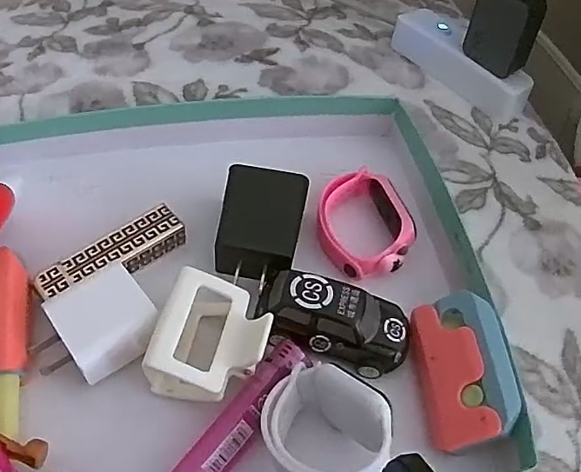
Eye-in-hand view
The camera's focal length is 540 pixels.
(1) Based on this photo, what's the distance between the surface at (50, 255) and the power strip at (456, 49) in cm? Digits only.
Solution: 32.9
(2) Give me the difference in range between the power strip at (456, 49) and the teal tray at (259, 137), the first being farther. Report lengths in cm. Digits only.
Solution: 5.3
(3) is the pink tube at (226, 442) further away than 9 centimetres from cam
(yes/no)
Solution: yes
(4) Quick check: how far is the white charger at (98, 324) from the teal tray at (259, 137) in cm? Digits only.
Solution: 17.0
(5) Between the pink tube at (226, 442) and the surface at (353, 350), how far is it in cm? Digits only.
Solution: 7.0
